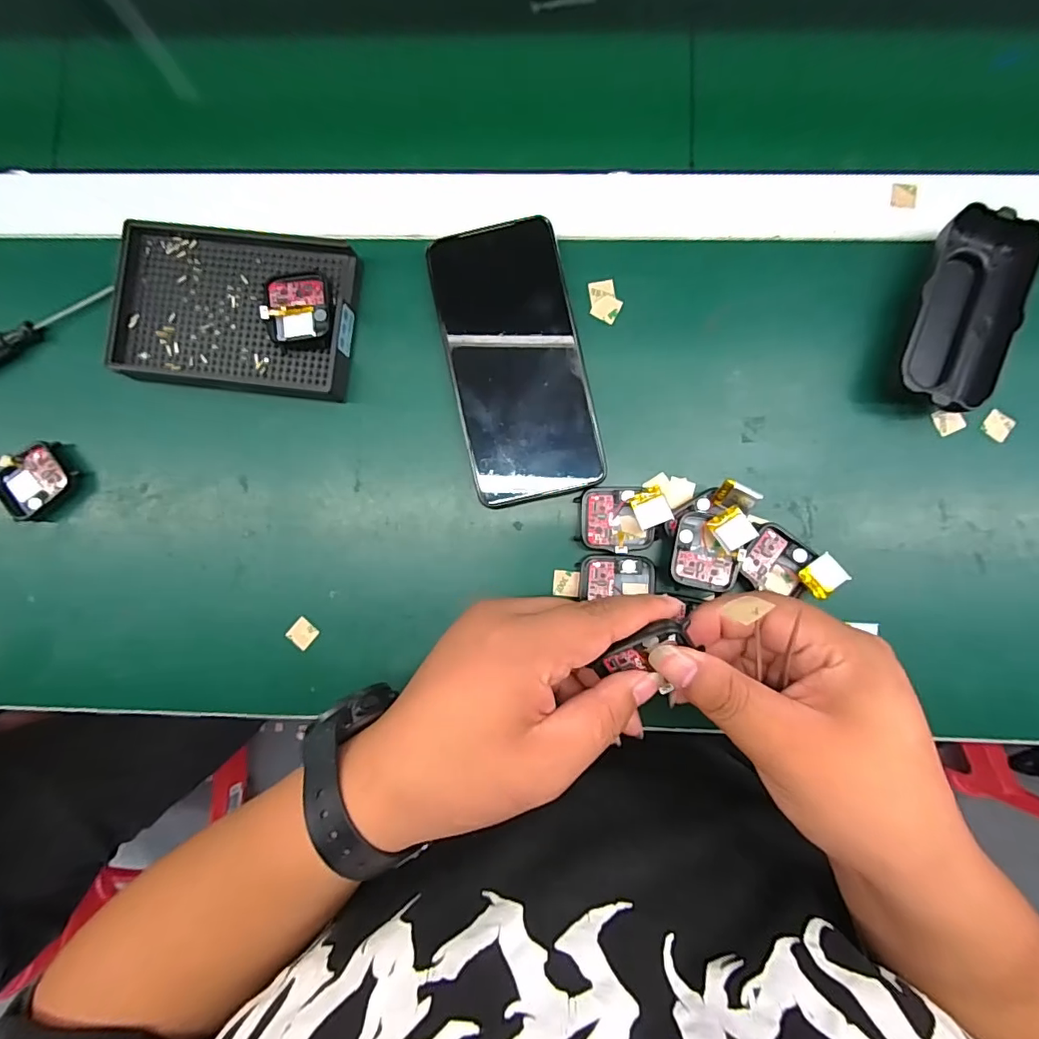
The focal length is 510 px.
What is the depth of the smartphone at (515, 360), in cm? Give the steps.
Edge pixels: (487, 226), (546, 498)
Physical span parallel to the image plane ≈ 16.5 cm
Span in pixels = √((546 − 487)² + (498 − 226)²) = 278 px
Distance = focal length × physical span ÷ span in pixels = 510 × 16.5 ÷ 278 = 30.3 cm
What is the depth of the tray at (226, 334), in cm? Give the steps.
Edge pixels: (114, 295), (357, 321)
Physical span parallel to the image plane ≈ 14.8 cm
Span in pixels = √((357 − 114)² + (321 − 295)²) = 244 px
Distance = focal length × physical span ÷ span in pixels = 510 × 14.8 ÷ 244 = 30.9 cm
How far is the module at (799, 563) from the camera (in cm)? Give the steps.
Edge pixels: (746, 546), (834, 592)
Physical span parallel to the image plane ≈ 5.8 cm
Span in pixels = √((834 − 746)² + (592 − 546)²) = 99 px
Distance = focal length × physical span ÷ span in pixels = 510 × 5.8 ÷ 99 = 29.9 cm
